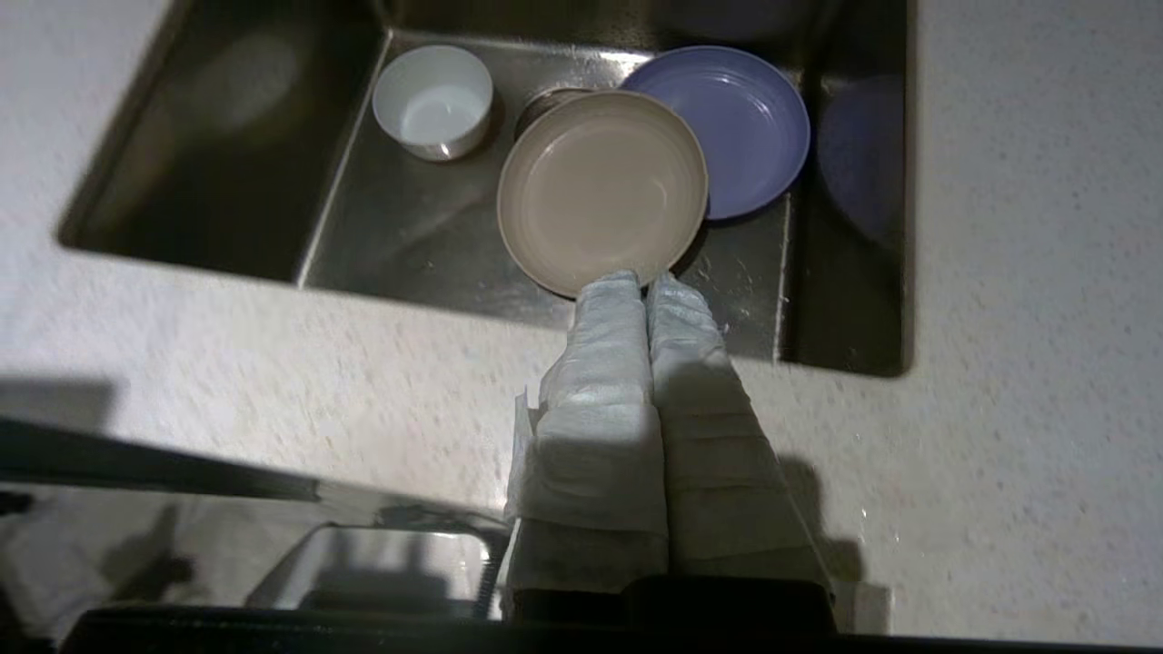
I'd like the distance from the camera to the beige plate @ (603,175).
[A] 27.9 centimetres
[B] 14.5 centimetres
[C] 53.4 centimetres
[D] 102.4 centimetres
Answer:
C
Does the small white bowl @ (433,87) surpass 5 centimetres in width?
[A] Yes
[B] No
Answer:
A
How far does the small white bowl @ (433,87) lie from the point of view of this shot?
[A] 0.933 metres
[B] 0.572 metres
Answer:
B
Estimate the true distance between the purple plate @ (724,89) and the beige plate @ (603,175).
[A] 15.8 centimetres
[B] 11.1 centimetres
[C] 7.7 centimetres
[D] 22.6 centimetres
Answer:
A
